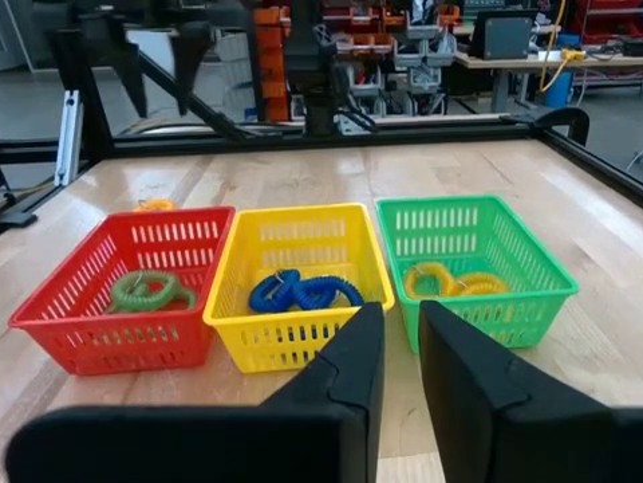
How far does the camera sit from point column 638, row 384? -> 24.9 cm.
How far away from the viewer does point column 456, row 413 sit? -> 7.3 cm.
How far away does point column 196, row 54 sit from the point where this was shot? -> 41.8 cm.
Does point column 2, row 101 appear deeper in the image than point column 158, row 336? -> Yep.
